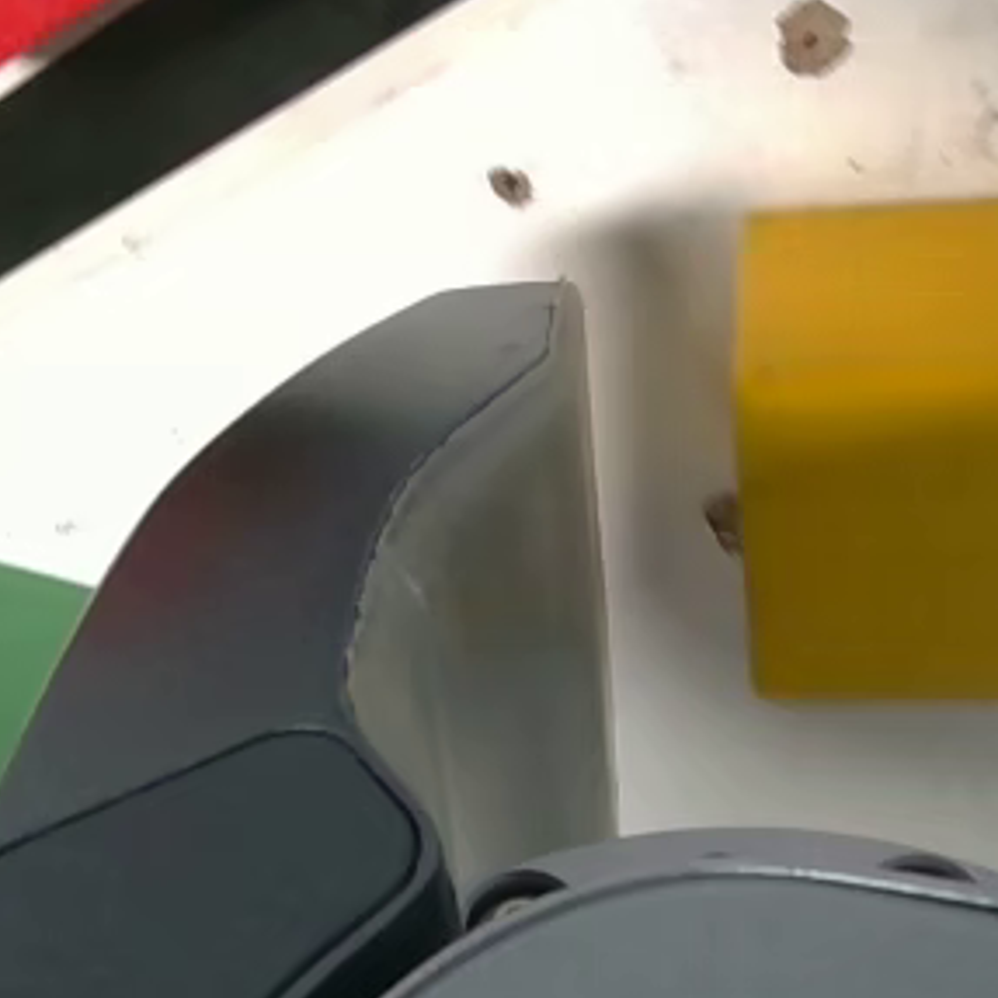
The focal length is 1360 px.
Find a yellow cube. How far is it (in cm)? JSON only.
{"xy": [961, 370], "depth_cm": 12.6}
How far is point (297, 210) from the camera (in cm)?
16.7
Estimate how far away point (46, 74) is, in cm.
16.1
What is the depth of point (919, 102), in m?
0.15
